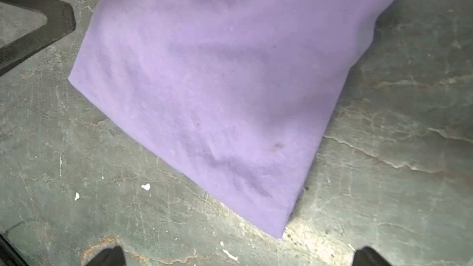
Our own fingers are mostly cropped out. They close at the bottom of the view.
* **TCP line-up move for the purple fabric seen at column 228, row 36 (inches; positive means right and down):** (-0.3, -2.1)
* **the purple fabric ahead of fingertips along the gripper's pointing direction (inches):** 3.9
